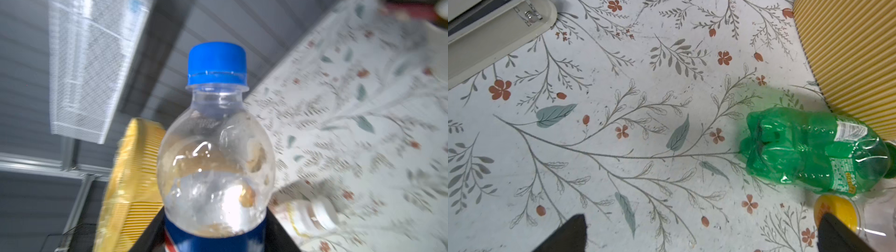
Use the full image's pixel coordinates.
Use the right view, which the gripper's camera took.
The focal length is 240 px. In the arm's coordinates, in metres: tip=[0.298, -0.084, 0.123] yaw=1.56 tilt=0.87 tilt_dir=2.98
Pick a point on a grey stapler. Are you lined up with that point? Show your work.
Grey stapler: at (448, 39)
Spot straight below the gripper: (674, 212)
Error right in the image ≈ -0.177 m
Error up in the image ≈ 0.114 m
Image right, in the arm's axes = (cos(yaw), sin(yaw)) = (cos(1.56), sin(1.56)) = (0.011, 1.000)
Image up, in the arm's axes = (-sin(yaw), cos(yaw)) = (-1.000, 0.011)
Move = error right × image right + error up × image up = -0.177 × (0.011, 1.000) + 0.114 × (-1.000, 0.011) = (-0.116, -0.176) m
Target = tip + move = (0.298, -0.084) + (-0.116, -0.176) = (0.182, -0.260) m
Distance to move = √((-0.116)² + (-0.176)²) = 0.211 m
Lined up (within 0.02 m)? 0.211 ≥ 0.02, so no
